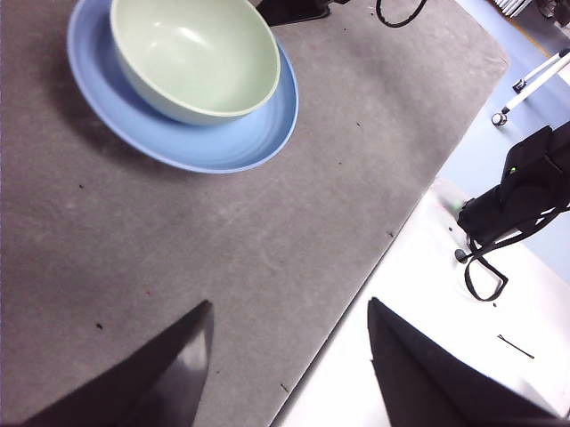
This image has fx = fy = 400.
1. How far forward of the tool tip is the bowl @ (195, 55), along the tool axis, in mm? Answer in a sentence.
The axial distance from the jaws to the bowl @ (195, 55) is 380 millimeters.
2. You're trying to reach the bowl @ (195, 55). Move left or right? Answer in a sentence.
In the photo, the bowl @ (195, 55) is found to the left of the gripper.
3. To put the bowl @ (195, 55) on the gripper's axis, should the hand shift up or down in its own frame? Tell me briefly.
You'd move up.
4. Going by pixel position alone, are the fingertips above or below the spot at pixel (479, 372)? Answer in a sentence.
In the picture, the fingertips are above the spot at pixel (479, 372).
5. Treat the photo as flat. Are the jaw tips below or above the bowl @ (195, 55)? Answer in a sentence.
In the photo, the jaw tips are below the bowl @ (195, 55).
